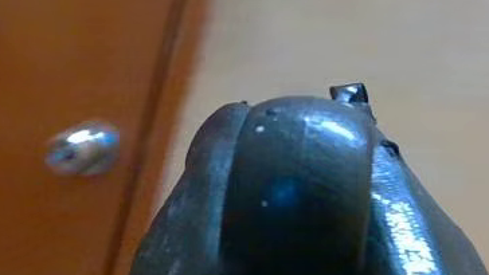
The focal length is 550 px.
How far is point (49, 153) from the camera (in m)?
0.610
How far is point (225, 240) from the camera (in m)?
0.060
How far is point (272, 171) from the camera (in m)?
0.060
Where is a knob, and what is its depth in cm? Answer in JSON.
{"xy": [79, 148], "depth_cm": 59.0}
